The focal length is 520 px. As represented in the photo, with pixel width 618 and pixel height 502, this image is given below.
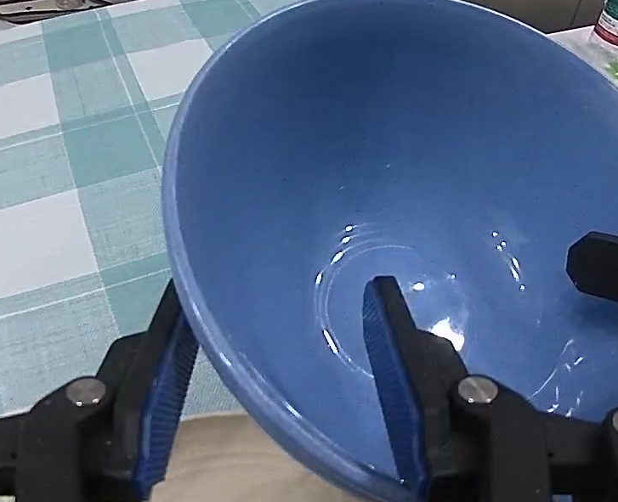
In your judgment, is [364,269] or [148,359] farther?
[364,269]

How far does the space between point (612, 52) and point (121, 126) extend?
0.748 m

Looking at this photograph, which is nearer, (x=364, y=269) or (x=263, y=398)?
(x=263, y=398)

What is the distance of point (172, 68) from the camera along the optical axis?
0.415m

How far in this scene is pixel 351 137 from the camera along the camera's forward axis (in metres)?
0.181

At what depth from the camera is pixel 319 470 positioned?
0.291ft

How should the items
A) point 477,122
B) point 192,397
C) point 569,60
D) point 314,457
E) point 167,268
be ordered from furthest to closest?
point 167,268, point 192,397, point 477,122, point 569,60, point 314,457

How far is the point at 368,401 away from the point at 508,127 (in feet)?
0.365

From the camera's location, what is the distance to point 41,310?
0.886ft

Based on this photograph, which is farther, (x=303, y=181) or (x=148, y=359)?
(x=303, y=181)

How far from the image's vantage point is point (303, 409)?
133 mm

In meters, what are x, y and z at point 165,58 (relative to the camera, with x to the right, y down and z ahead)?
(-0.127, -0.167, 0.422)

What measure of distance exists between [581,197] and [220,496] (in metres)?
0.191

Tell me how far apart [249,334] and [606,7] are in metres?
0.808

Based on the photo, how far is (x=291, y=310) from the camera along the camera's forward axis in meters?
0.158

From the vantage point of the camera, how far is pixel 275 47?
0.147 meters

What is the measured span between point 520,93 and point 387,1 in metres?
0.061

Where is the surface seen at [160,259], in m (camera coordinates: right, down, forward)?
(-0.088, 0.007, 0.304)

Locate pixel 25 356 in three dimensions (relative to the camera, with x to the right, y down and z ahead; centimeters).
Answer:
(-15.2, 6.3, 25.2)

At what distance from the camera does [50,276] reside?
284 mm

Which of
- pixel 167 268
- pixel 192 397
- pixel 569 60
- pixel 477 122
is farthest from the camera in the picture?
pixel 167 268

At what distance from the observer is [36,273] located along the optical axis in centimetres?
28.4
